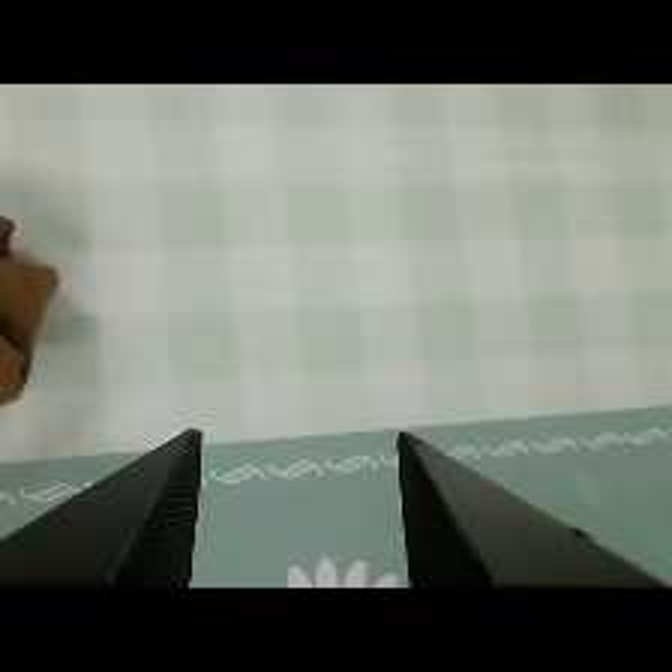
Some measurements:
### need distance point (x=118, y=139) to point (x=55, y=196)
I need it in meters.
0.052 metres

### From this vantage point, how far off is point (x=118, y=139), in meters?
0.433 metres

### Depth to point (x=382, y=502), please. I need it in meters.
0.440 metres

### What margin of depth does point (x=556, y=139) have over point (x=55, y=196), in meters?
0.087 metres

